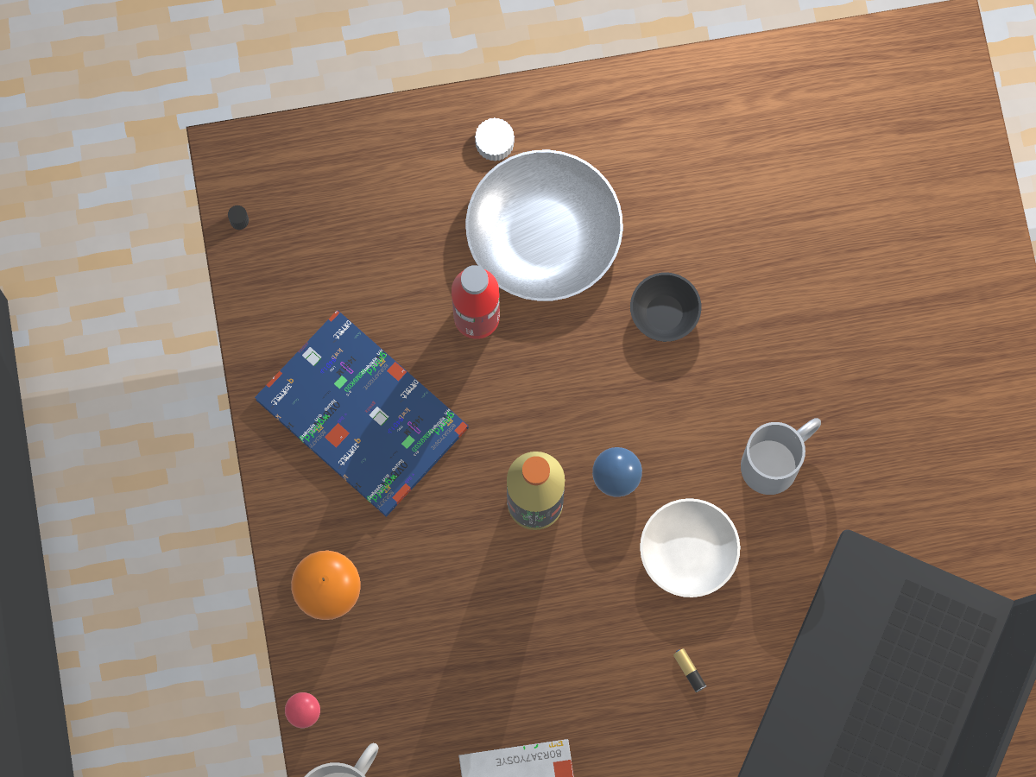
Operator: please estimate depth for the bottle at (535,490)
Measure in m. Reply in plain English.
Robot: 3.18 m from the camera.
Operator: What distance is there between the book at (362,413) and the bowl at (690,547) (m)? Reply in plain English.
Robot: About 0.41 m, straight-line.
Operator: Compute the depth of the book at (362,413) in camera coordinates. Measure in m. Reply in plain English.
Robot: The book at (362,413) sits about 3.35 m away.
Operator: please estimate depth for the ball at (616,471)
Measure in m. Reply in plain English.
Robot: Roughly 3.29 m.
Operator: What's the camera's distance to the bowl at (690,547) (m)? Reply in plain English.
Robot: The camera is 3.33 m from the bowl at (690,547).
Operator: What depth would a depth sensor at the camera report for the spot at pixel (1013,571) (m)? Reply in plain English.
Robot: Estimated at 3.32 m.
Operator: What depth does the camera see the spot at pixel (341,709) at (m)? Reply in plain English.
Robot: 3.29 m from the camera.
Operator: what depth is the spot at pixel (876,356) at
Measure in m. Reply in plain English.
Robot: Roughly 3.38 m.
